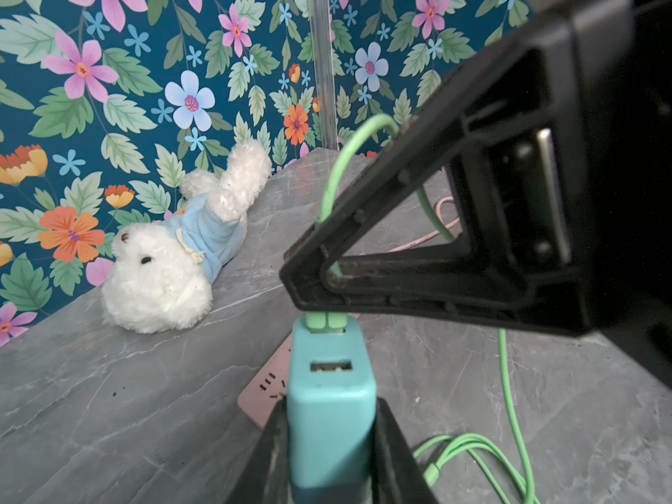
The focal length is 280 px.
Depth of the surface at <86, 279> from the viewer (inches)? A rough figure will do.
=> Roughly 17 in.
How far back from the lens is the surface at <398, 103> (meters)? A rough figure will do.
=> The camera is 0.63 m from the surface at <398, 103>.
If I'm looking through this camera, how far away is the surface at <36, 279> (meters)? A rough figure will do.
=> Estimated at 0.39 m.
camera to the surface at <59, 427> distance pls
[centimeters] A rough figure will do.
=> Roughly 28 cm.
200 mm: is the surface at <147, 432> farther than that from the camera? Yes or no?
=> yes
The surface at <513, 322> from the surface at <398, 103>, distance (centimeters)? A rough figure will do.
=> It's about 66 cm.
